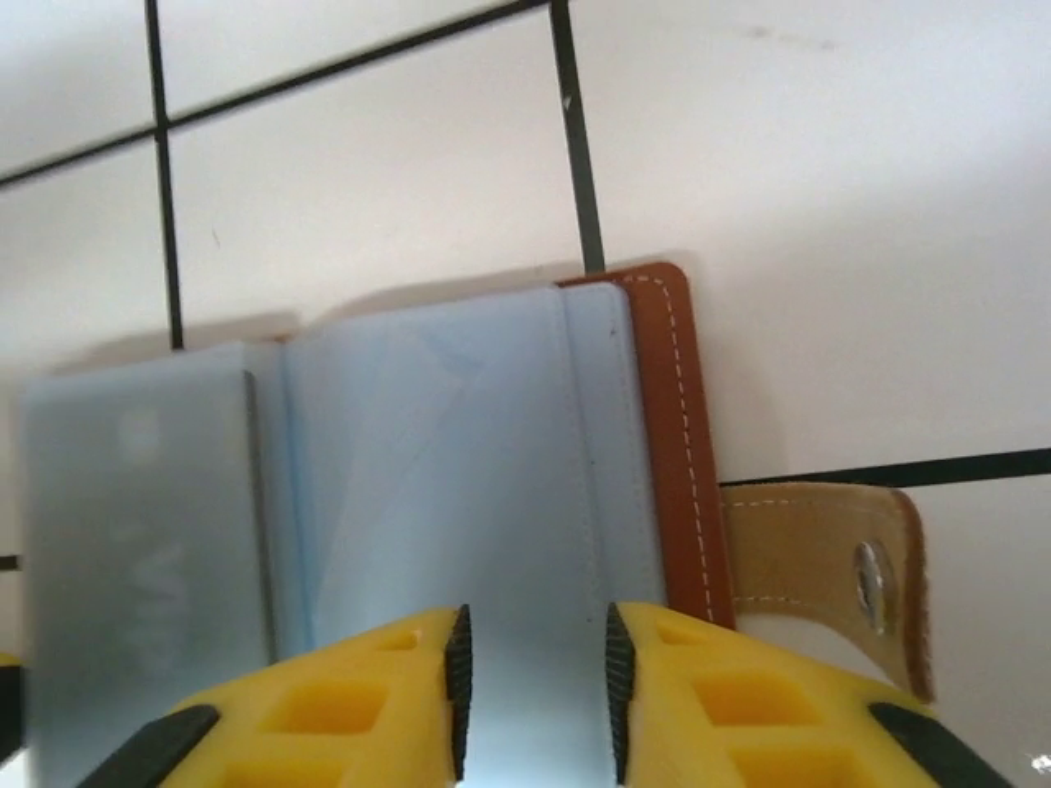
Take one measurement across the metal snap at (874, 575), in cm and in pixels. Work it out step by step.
Physical size ~ 1.5 cm
Edge pixels: (872, 541), (878, 635)
Size in the image = sqrt((878 - 872)**2 + (635 - 541)**2) = 94 px
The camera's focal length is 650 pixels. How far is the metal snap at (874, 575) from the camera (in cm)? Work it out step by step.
Distance from the camera = focal length * physical size / size in the image = 650 * 1.5 / 94 = 10.4 cm
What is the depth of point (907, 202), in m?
0.106
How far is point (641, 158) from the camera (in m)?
0.120
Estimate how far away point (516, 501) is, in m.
0.115
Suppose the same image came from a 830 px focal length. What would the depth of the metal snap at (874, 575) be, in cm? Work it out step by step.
Distance from the camera = focal length * physical size / size in the image = 830 * 1.5 / 94 = 13.2 cm
